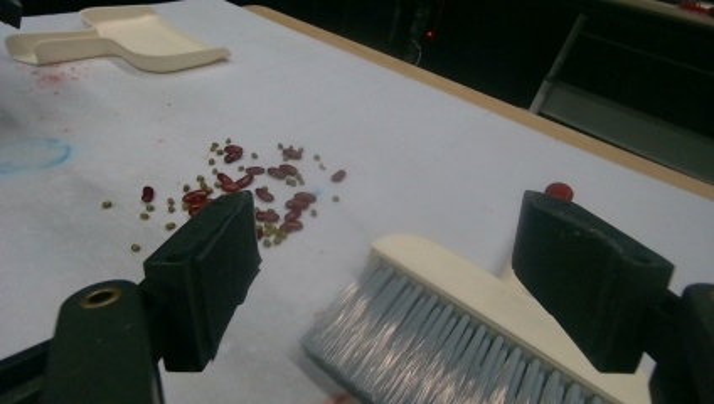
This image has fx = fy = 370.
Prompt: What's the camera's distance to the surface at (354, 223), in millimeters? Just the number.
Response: 261

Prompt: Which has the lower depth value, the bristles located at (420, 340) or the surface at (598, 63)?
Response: bristles located at (420, 340)

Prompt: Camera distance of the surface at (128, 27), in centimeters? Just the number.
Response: 46.2

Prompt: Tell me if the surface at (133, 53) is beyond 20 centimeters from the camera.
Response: Yep.

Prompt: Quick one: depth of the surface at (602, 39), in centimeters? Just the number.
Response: 132.1

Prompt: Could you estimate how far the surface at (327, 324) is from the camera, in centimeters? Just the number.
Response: 19.8

